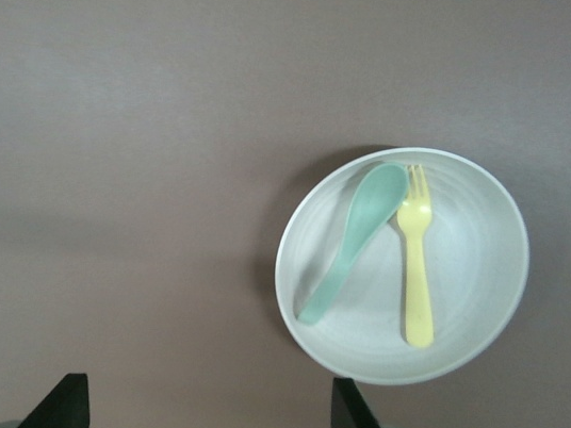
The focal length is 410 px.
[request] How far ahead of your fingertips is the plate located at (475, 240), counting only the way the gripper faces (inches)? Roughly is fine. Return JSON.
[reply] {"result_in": 7}
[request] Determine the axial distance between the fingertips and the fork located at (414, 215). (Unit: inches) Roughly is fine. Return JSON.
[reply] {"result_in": 7}
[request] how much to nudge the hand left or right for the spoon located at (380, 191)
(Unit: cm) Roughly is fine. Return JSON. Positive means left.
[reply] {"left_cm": -12}
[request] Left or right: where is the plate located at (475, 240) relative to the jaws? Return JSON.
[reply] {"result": "right"}
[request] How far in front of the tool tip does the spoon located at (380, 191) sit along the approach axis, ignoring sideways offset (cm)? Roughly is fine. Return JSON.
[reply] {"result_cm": 17}
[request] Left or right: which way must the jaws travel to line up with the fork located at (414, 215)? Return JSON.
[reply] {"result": "right"}
